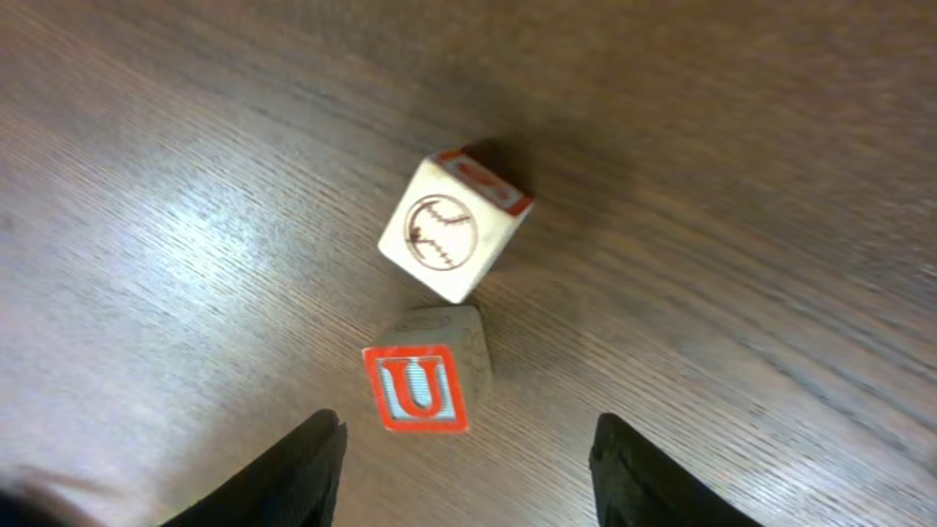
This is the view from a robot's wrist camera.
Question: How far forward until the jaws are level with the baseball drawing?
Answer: around 4.9 centimetres

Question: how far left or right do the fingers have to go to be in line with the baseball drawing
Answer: 0.6 centimetres to the left

